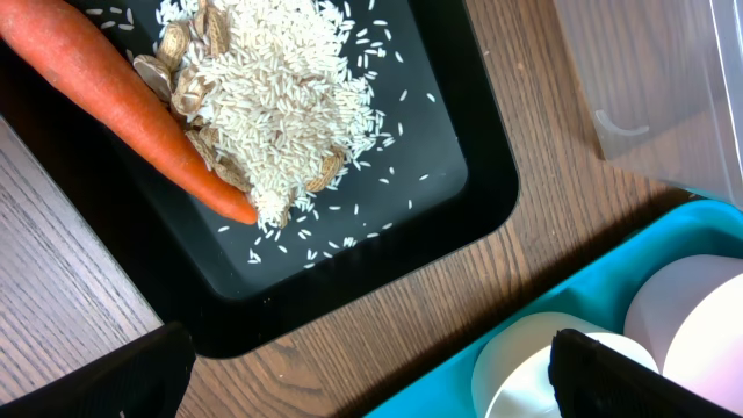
* **the carrot at (48, 30) vertical alignment error from the gripper axis, hand camera (inches; count up as positive):** +2.8
* **the carrot at (48, 30) forward separation from the fingertips along the gripper's pointing direction (inches):** 3.5
* **the carrot at (48, 30) L-R distance from jaws (inches; count left as positive):** +5.0
* **fingertip approach distance the black tray at (238, 305) (inches):** 4.0
